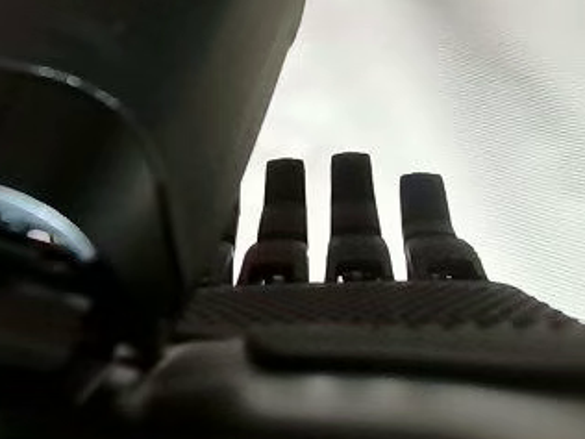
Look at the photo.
I'd like the distance from the camera to the spot at (456,104). [centimeters]

It's about 39.0cm away.

How far are the spot at (560,65) and the spot at (456,104) from each other? [centimeters]

Best guess: 7.1cm.

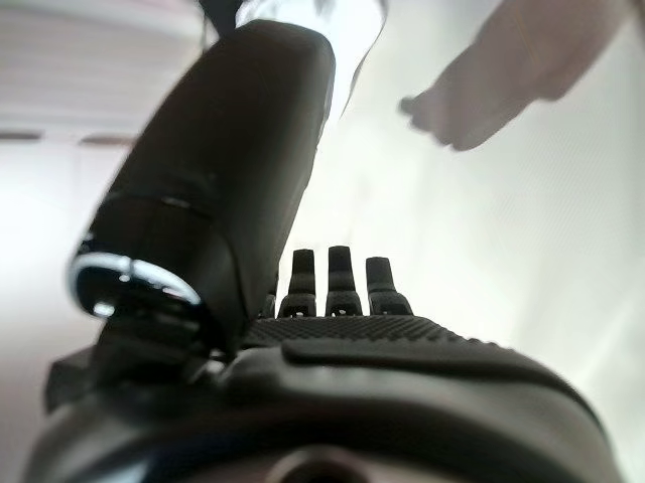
I'd like the distance from the camera to the spot at (347,88). [centimeters]

It's about 35.5cm away.

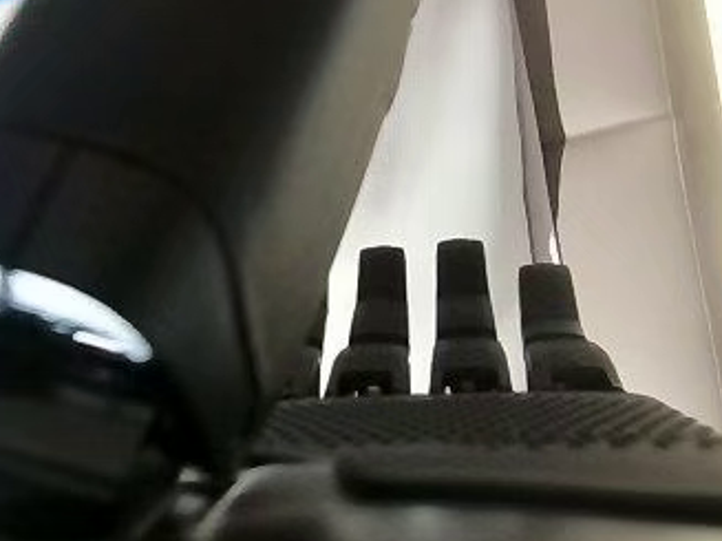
I'd like the distance from the camera to the spot at (464,131). [centimeters]

It's about 39.7cm away.

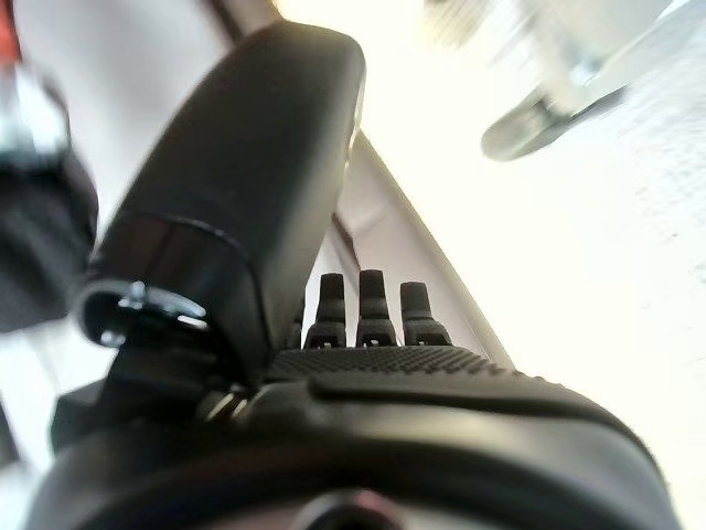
I'd like the distance from the camera to the spot at (246,485). [centimeters]

It's about 4.5cm away.

